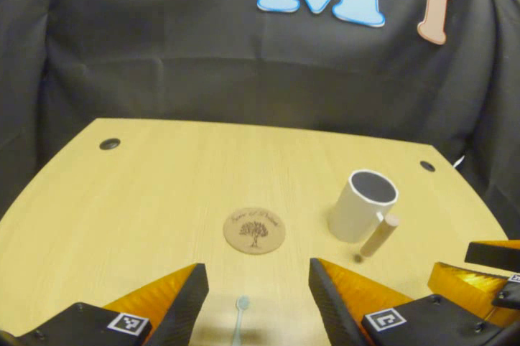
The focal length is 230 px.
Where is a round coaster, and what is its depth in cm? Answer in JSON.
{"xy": [253, 226], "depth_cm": 34.6}
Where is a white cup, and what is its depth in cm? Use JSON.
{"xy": [378, 196], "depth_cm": 32.5}
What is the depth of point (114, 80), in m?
0.693
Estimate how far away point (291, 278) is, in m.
0.276
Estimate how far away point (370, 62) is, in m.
0.633
